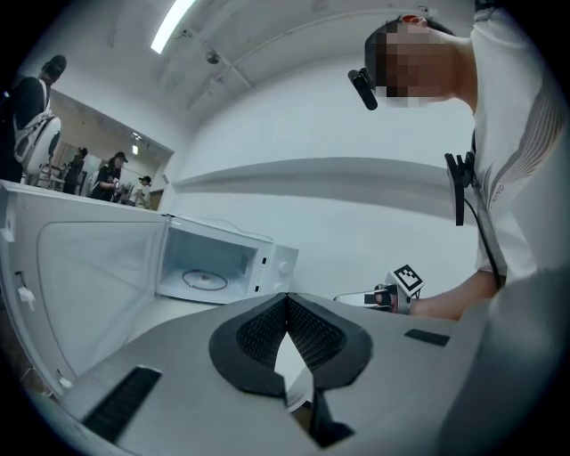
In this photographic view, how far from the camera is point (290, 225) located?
0.812 meters

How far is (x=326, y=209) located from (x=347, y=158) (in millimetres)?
289

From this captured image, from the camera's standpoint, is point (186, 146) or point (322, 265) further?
point (186, 146)

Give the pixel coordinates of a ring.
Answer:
[204, 278]

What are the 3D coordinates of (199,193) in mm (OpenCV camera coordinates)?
(-1162, -459, 1593)

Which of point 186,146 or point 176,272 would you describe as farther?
point 186,146

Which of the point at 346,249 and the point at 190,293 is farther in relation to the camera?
the point at 346,249

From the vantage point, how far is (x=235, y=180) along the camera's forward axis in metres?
1.206

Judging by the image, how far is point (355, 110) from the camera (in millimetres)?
591

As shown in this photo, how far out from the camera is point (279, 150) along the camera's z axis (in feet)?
2.549

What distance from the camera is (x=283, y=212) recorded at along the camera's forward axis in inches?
33.78

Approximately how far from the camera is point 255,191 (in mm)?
1035

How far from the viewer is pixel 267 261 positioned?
1.472 ft

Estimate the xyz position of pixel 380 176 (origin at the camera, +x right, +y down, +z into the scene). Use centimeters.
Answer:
(49.6, -26.8, 59.4)

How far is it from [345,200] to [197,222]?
676 millimetres

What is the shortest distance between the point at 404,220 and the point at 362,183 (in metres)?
0.287

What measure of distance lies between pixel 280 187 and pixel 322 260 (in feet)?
1.851

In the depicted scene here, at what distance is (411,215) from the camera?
1.653 ft
